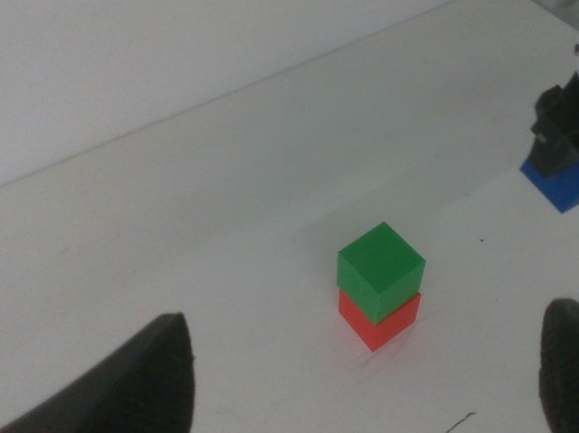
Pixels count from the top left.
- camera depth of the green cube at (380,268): 44.5 cm
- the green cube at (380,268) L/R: right
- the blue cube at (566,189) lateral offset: 14.8 cm right
